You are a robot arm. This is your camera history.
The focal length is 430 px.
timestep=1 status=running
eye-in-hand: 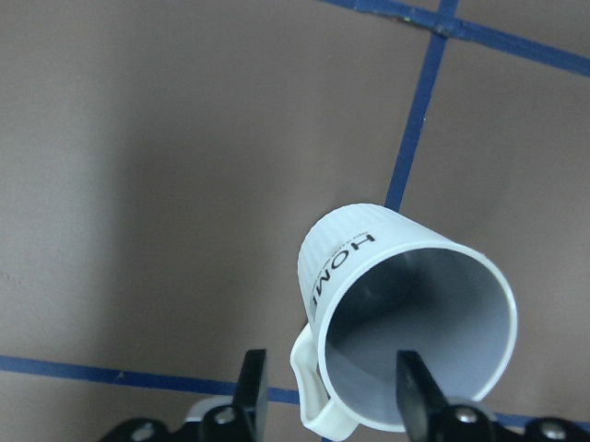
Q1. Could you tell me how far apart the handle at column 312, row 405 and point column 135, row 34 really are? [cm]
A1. ~21.1cm

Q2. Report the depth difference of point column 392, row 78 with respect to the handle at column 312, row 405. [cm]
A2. ~3.5cm

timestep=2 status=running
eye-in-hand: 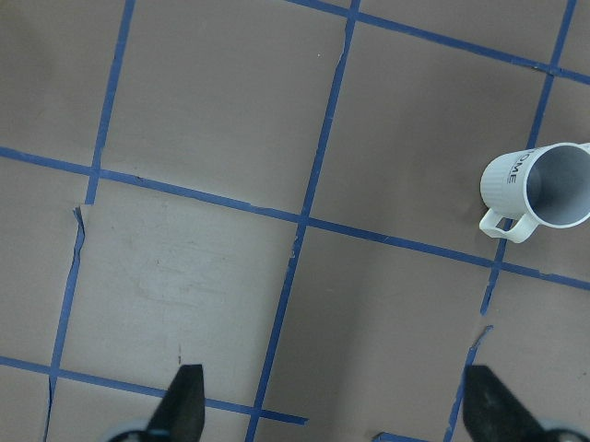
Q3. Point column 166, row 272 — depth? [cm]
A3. ~49.3cm

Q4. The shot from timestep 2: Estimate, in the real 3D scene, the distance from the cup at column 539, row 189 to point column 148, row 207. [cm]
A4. ~45.6cm

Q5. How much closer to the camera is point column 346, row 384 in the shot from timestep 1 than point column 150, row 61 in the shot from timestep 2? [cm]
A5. 27.7cm

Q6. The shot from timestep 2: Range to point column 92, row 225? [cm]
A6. ~48.3cm

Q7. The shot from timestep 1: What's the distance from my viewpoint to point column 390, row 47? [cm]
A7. ~24.2cm

